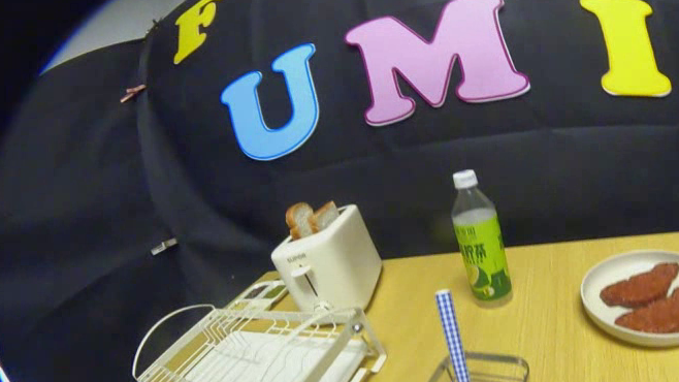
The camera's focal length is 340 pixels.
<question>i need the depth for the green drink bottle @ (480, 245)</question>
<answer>Its depth is about 0.385 metres.</answer>
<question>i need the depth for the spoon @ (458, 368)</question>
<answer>Its depth is about 0.212 metres.</answer>
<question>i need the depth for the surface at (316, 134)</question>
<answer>Its depth is about 0.799 metres.</answer>
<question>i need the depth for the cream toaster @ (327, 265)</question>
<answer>Its depth is about 0.508 metres.</answer>
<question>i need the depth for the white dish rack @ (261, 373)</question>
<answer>Its depth is about 0.465 metres.</answer>
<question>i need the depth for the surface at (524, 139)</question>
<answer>Its depth is about 0.576 metres.</answer>
